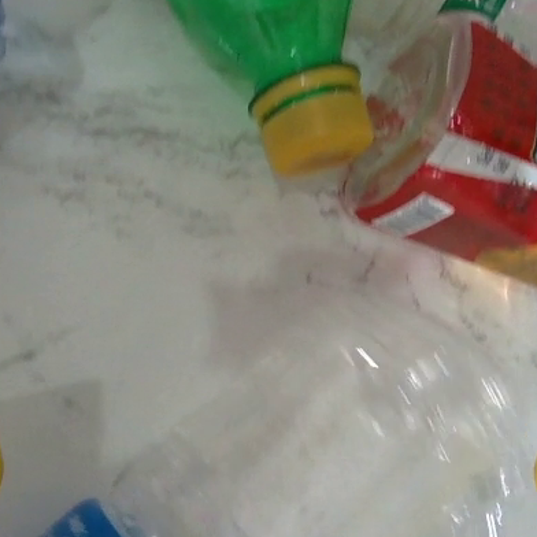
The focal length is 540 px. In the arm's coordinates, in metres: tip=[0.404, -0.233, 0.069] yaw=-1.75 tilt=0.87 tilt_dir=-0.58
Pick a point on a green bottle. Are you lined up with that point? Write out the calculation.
Green bottle: at (266, 13)
Spot straight below the gripper: (182, 439)
Offset right in the picture: about 0.004 m
Offset up in the picture: about 0.105 m
Picture right, in the arm's axes = (cos(yaw), sin(yaw)) = (cos(-1.75), sin(-1.75)) = (-0.178, -0.984)
Picture up, in the arm's axes = (-sin(yaw), cos(yaw)) = (0.984, -0.178)
Move = offset right * picture right + offset up * picture up = 0.004 * (-0.178, -0.984) + 0.105 * (0.984, -0.178) = (0.103, -0.023) m
New position = tip + move = (0.404, -0.233) + (0.103, -0.023) = (0.507, -0.256) m
Distance to move = sqrt(0.103^2 + (-0.023)^2) = 0.106 m
Lined up (within 0.02 m)? 0.106 >= 0.02, so no
